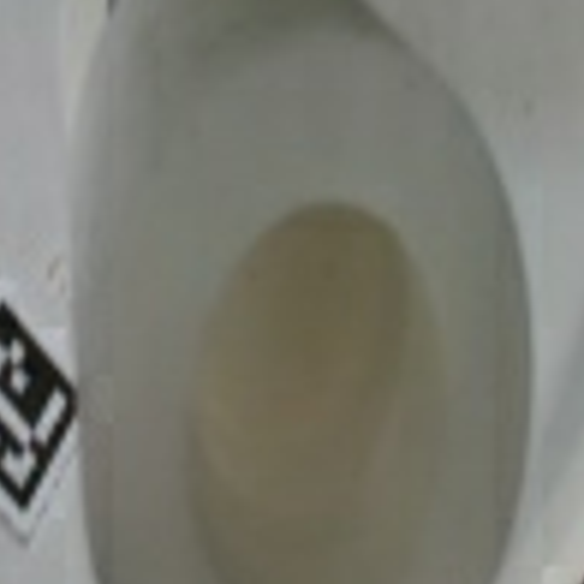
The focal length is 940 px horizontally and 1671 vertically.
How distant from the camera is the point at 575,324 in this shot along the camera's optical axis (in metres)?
0.20

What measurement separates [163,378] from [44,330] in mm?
117

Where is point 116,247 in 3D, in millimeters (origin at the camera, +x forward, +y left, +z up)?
(83, 15, 2)

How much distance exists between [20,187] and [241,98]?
4.62 inches

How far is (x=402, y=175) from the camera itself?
87 millimetres

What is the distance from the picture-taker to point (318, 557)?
100 mm

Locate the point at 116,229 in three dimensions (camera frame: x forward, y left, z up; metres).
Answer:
(0.084, 0.015, 0.003)

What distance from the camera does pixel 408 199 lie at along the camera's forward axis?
0.09 metres

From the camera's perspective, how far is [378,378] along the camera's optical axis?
0.339 feet

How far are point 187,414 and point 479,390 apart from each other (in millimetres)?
29

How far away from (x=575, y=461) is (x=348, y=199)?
13.2 centimetres

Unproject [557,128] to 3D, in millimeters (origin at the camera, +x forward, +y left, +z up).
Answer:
(191, -55, 19)

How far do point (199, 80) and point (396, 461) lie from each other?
0.108ft

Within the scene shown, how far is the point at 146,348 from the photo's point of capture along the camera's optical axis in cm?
8.4

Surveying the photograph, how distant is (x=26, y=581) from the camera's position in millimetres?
208

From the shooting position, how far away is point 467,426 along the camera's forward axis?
0.09 m

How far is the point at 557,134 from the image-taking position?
0.19m
